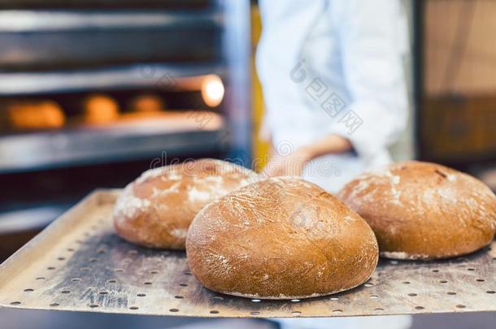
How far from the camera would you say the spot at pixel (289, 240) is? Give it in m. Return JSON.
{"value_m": 1.093}
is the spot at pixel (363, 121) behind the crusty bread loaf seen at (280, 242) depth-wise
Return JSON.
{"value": true}
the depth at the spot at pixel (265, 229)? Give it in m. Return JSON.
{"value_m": 1.101}
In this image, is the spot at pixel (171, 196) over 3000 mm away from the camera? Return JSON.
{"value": false}
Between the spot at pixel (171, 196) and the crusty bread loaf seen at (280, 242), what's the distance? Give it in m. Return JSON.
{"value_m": 0.271}
